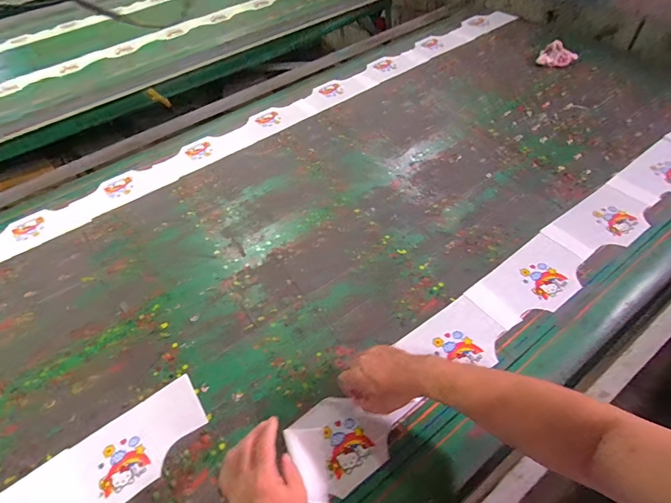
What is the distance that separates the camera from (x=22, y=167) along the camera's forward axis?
1582 mm

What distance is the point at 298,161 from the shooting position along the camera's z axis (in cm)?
107.4

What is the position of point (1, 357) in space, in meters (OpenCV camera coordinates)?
(-0.667, 0.213, 0.756)

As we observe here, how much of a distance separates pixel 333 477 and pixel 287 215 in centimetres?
58.2

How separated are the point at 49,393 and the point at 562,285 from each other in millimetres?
1005

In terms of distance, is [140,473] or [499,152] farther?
[499,152]

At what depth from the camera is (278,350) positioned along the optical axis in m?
0.713

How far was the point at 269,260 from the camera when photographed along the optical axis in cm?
84.8

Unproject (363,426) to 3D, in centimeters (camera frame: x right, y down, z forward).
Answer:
(4.7, 28.9, 62.0)

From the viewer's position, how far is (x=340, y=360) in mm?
696

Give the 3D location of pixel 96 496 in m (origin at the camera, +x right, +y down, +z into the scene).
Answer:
(-0.370, 0.380, 0.586)

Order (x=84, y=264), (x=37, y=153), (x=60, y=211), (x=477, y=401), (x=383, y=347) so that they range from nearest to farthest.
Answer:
(x=477, y=401) < (x=383, y=347) < (x=84, y=264) < (x=60, y=211) < (x=37, y=153)

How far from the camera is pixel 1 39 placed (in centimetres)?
183.9

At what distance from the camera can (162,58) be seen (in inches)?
65.28

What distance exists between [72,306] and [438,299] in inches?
30.82

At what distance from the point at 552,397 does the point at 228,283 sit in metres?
0.623

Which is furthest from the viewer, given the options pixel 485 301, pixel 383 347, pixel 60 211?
pixel 60 211

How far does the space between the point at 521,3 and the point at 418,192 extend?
170.1 centimetres

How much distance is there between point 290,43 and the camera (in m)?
1.923

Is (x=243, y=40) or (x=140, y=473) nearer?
(x=140, y=473)

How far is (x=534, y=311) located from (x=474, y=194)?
0.334m

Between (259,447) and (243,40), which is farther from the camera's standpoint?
(243,40)

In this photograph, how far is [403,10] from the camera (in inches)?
92.82
